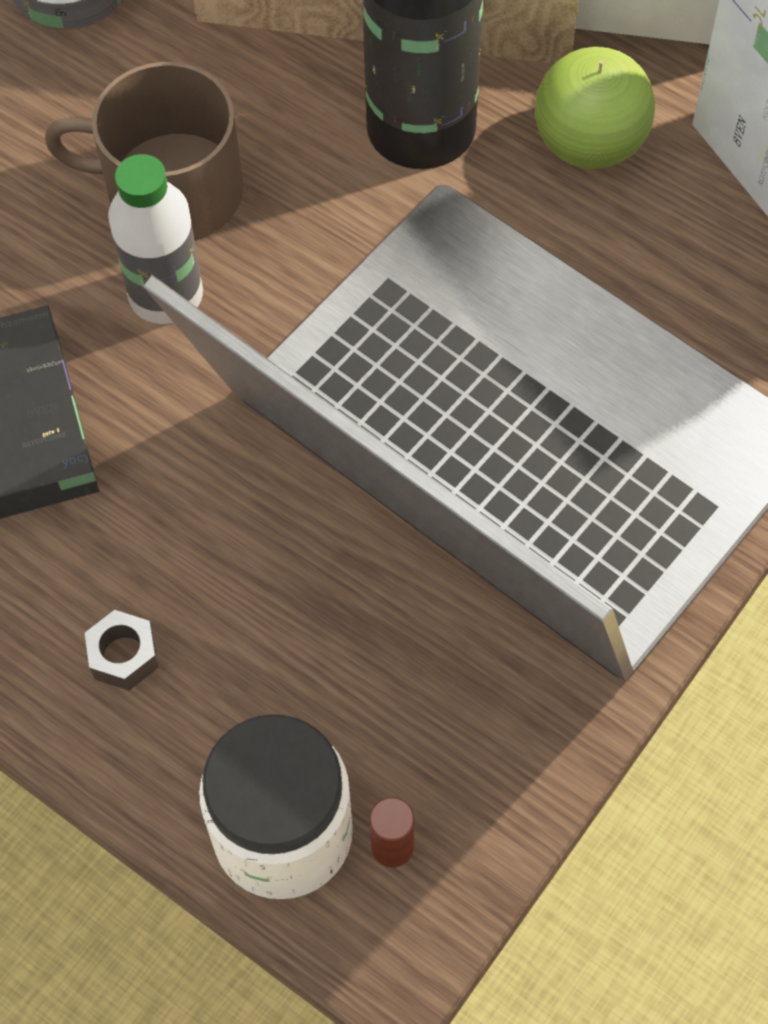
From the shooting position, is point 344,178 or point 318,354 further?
point 344,178

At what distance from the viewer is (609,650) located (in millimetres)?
1006

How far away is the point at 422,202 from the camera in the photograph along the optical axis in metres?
1.242

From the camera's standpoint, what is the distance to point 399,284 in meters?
1.214

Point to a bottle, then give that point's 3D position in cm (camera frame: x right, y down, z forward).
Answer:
(153, 236), at (-14.0, -16.8, 113.3)

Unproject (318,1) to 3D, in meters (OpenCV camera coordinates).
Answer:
(-0.045, -0.354, 1.290)

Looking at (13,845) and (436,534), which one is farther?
(13,845)

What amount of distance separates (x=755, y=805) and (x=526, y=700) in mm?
739

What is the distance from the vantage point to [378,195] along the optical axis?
1.260 metres

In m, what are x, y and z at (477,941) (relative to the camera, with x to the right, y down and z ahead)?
(0.052, 0.239, 1.036)

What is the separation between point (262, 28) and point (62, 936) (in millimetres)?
861

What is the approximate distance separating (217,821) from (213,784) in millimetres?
20

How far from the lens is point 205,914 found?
1045 mm

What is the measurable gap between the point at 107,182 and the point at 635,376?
36.8 cm

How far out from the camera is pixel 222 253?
1.241 meters

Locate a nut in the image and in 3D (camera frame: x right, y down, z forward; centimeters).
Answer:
(113, 632), at (-16.1, 7.2, 110.8)

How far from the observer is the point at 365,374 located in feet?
3.885

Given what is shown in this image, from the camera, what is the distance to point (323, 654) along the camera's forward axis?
1113 mm

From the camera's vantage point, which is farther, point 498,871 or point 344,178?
point 344,178
